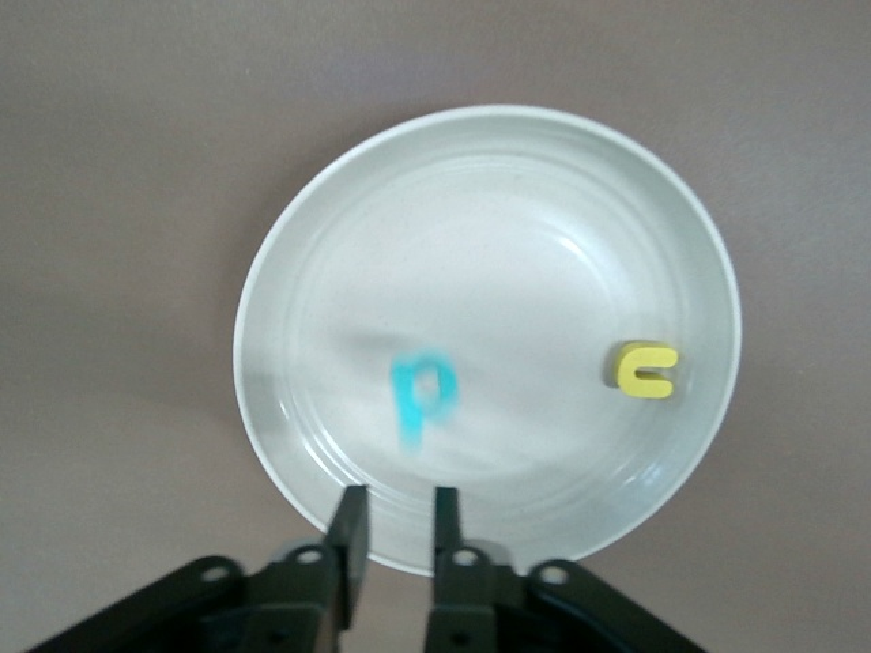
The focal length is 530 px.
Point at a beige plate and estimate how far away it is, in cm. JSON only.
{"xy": [477, 117], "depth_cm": 17.8}
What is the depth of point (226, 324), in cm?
22.1
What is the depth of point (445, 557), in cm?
11.9
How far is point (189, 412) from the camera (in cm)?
23.3
